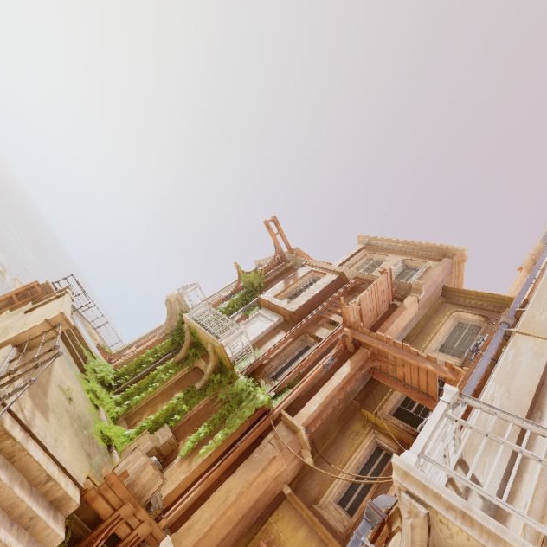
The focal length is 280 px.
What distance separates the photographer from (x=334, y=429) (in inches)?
393

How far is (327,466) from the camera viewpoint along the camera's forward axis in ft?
30.3

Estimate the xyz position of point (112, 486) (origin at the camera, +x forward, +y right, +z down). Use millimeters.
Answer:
(5742, -3329, 4443)

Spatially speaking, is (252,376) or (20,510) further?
(252,376)

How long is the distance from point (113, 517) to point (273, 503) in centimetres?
466

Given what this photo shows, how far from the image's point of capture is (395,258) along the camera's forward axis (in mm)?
16091

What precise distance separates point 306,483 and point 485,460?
23.5 ft

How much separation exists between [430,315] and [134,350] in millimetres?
16264

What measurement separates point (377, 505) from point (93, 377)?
39.6 feet

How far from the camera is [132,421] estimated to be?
1079 centimetres

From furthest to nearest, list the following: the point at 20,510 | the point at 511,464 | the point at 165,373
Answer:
1. the point at 165,373
2. the point at 20,510
3. the point at 511,464

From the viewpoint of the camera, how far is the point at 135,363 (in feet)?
43.0

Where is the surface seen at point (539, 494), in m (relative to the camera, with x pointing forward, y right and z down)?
(3.21, 3.09, 2.57)

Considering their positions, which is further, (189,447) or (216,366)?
(216,366)

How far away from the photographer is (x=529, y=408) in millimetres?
3936

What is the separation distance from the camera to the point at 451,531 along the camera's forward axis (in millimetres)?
2341

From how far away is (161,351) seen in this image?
1360 cm

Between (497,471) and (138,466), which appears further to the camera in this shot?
(138,466)

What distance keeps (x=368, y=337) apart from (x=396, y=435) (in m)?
3.25

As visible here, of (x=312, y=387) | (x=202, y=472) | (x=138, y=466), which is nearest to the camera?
(x=138, y=466)

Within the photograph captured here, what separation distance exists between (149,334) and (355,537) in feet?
58.8

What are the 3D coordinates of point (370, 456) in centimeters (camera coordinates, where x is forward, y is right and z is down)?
(950, 332, 631)

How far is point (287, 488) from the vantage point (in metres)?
8.50
